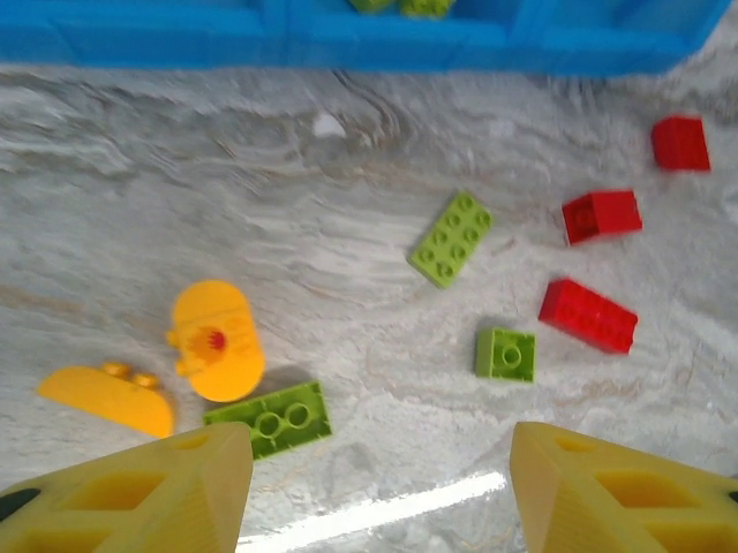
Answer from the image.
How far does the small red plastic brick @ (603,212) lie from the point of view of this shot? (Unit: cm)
Approx. 31.1 cm.
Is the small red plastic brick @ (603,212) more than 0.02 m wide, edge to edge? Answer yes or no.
Yes.
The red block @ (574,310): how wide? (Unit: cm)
Approx. 3.3 cm.
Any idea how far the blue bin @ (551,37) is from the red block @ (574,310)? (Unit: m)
Approx. 0.181 m.
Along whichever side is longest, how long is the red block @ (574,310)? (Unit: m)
Approx. 0.067 m.
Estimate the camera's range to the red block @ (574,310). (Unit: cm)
Approx. 30.6 cm.
